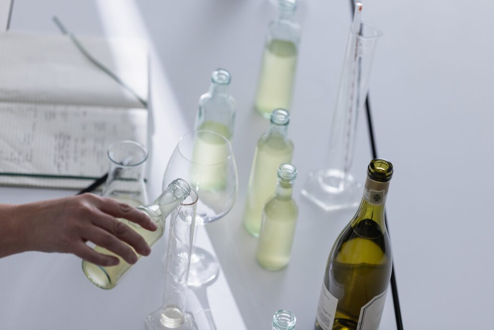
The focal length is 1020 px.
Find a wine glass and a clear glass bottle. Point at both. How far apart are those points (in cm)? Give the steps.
Wine glass: at (209, 185), depth ≈ 125.1 cm
Clear glass bottle: at (267, 168), depth ≈ 135.8 cm
Offset across the image ≈ 7.6 cm
Depth offset = 135.8 − 125.1 = 10.7 cm
Distance = √(offset across the image² + depth offset²) = √(7.6² + 10.7²) = 13.1 cm
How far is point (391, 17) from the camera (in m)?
1.893
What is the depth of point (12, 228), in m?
1.186
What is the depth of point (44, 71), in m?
1.585
